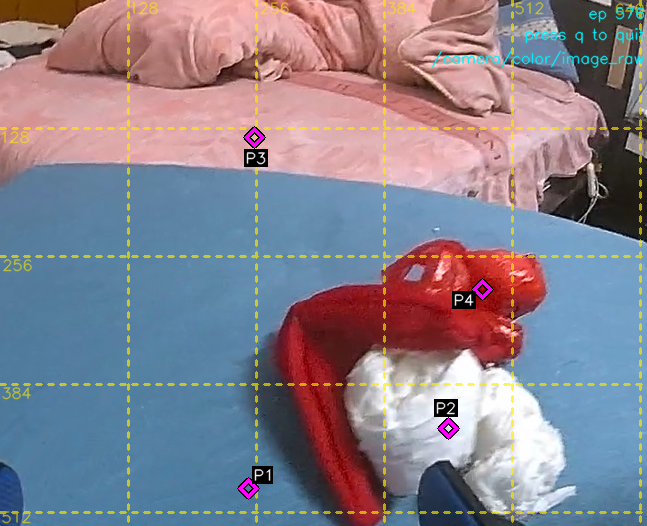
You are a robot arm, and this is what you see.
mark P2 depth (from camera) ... 156 millimeters.
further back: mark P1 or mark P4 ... Mark P4.
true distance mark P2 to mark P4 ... 121 millimeters.
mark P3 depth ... 685 millimeters.
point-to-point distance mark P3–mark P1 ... 570 millimeters.
